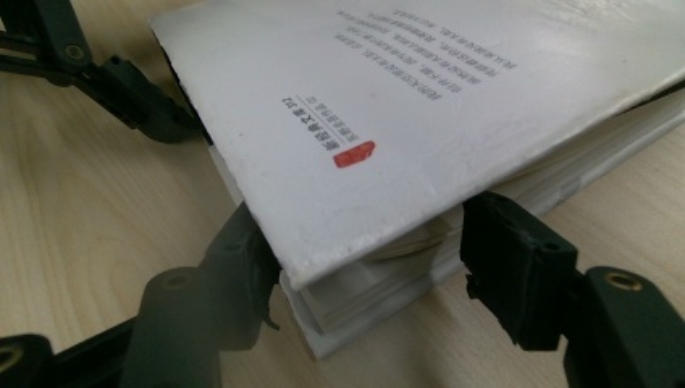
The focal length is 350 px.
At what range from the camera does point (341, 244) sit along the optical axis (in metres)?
0.06

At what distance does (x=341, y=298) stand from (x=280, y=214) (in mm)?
30

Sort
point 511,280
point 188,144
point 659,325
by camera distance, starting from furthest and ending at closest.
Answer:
point 188,144, point 511,280, point 659,325

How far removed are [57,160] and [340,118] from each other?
0.465 ft

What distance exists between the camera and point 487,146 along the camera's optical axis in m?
0.08

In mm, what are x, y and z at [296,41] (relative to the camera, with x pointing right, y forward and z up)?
(-15, 115, 50)

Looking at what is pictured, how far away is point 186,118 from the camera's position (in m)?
0.15

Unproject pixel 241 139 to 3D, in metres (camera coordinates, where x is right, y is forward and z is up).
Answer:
(-0.024, 0.083, 0.013)

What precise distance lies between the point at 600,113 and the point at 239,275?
0.10 m

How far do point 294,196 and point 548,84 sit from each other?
0.275 ft

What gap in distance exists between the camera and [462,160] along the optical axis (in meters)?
0.07

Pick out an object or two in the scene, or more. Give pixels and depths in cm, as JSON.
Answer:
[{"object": "book", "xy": [404, 104], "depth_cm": 8.6}]

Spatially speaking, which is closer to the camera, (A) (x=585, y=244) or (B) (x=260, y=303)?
(B) (x=260, y=303)

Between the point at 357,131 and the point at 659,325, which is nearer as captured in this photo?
the point at 659,325

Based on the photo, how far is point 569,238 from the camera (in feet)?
0.46

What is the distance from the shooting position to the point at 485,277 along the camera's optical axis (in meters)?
0.08

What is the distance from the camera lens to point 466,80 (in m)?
0.11

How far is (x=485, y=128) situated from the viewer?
3.18 inches
